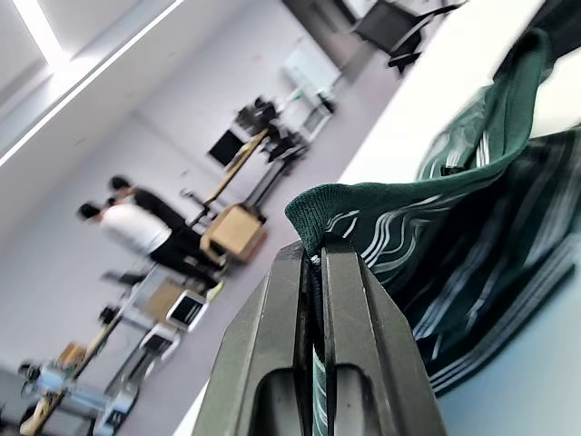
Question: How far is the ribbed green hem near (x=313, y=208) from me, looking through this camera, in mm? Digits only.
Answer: 84

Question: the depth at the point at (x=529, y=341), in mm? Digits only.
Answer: 177

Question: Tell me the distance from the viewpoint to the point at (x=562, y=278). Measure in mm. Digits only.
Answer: 180

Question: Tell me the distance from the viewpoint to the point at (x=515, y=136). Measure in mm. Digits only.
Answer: 166

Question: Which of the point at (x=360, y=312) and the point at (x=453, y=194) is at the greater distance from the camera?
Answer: point at (x=453, y=194)

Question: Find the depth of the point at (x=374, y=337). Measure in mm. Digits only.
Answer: 57

